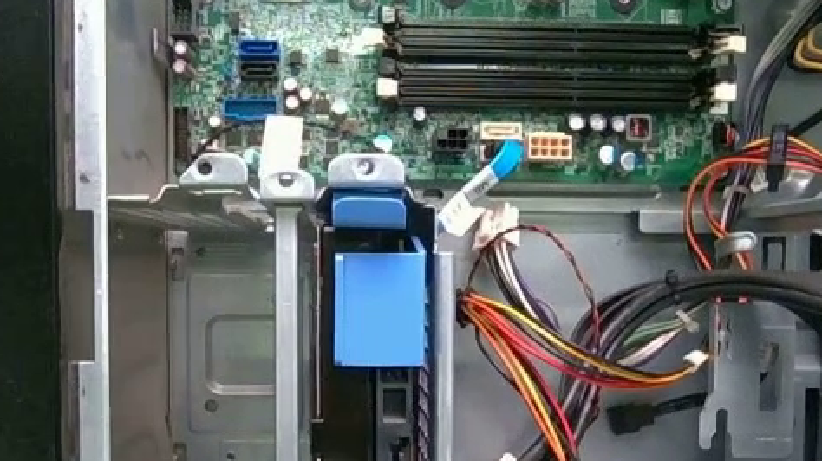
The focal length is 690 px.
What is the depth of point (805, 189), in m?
0.259
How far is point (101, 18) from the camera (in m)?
0.143
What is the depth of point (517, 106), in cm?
29.2
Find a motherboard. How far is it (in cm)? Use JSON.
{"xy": [430, 9], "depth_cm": 29.3}
